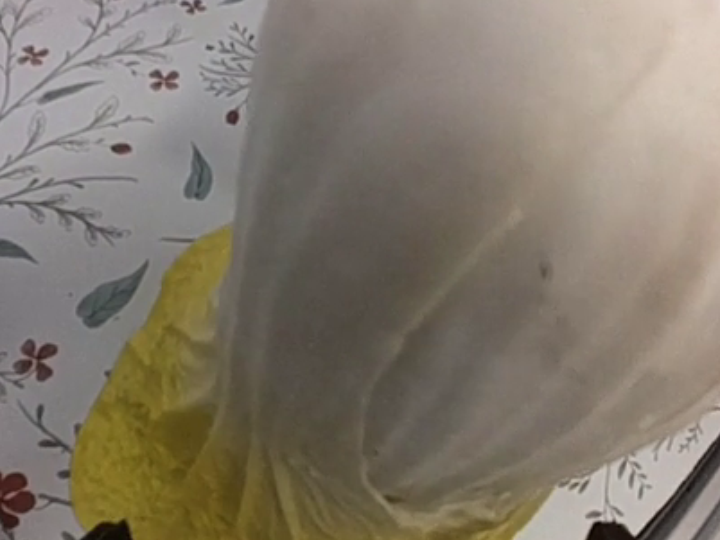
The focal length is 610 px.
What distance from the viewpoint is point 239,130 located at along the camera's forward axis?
0.247 metres

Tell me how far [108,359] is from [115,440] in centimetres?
2.9

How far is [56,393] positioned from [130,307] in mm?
39

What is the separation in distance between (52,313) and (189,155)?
0.274 feet

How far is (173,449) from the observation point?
0.489 ft

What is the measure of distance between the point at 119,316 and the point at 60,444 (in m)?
0.048

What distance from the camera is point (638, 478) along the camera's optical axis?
0.742 ft

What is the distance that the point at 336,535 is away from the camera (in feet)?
0.354

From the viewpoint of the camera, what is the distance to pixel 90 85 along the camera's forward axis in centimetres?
23.5

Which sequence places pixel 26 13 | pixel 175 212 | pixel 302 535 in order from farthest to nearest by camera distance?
pixel 26 13 → pixel 175 212 → pixel 302 535

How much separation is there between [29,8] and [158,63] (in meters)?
0.077

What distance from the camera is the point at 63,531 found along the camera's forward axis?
158mm

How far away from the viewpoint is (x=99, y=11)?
25.6cm

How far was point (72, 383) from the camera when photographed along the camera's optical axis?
0.180 meters

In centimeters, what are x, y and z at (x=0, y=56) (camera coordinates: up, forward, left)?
(9.3, 22.8, 15.9)

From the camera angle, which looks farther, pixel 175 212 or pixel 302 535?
pixel 175 212

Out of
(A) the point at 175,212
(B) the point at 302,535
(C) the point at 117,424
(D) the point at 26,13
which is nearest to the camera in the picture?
(B) the point at 302,535

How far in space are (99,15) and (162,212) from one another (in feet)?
0.384

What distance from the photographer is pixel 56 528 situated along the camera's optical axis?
0.158 metres

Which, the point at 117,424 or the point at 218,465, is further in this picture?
the point at 117,424

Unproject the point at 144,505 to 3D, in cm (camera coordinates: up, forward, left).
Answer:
(-6.8, 16.0, 6.1)

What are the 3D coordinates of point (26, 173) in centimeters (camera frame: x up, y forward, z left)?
(3.6, 20.8, 12.7)

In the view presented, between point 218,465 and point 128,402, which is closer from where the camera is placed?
point 218,465
